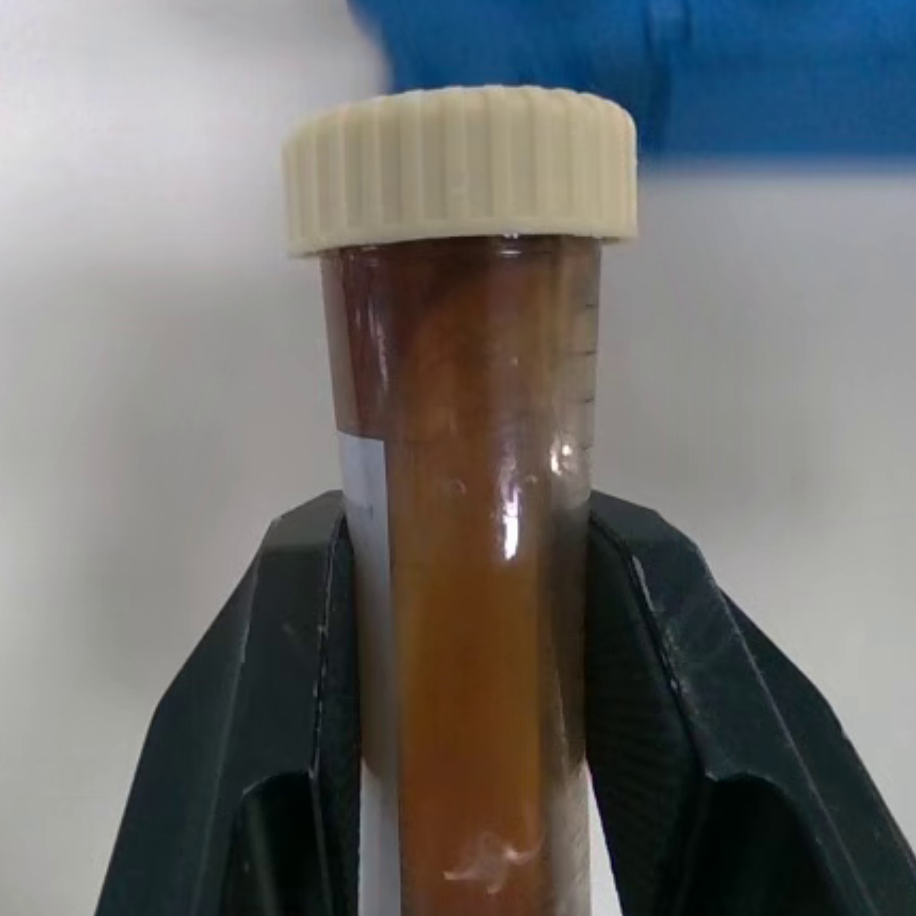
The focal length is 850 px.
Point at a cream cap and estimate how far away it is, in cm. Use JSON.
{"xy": [482, 158], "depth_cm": 6.9}
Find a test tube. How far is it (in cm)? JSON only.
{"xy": [454, 211], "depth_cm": 7.0}
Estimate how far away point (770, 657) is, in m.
0.066
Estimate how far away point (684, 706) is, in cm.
6.2
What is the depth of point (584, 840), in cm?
8.6
